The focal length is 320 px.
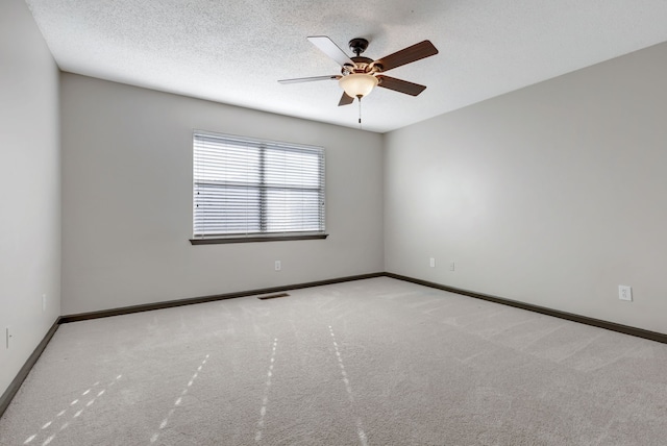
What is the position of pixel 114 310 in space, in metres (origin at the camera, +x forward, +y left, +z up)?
(3.27, 2.26, -0.90)

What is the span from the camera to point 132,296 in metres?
3.38

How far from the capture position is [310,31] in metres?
2.38

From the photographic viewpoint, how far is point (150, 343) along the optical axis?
8.37ft

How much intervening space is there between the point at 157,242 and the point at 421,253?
11.4 ft

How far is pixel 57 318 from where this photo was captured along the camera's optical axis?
2.97m

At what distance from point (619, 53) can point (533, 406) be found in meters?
2.97

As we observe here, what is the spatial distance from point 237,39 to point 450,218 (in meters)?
3.25

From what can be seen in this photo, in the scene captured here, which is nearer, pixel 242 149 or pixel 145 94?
pixel 145 94

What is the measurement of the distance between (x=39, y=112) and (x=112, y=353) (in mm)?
1876

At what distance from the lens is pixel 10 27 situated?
1.84 metres

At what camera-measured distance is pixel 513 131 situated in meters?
3.57

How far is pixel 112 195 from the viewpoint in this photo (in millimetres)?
3279

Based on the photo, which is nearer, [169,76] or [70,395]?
[70,395]

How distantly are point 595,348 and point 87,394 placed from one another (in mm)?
3442

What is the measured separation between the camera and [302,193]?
4578 mm

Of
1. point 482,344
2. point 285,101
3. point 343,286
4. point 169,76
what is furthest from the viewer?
point 343,286

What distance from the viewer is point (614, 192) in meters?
2.82

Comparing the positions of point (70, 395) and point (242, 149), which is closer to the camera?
point (70, 395)

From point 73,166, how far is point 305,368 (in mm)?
2976

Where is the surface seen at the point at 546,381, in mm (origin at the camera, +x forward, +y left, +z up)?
(1923, -1288, -961)

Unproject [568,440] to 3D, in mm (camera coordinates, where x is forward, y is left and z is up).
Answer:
(1418, -1048, -969)

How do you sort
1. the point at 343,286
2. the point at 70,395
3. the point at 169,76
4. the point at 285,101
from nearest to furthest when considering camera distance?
the point at 70,395, the point at 169,76, the point at 285,101, the point at 343,286
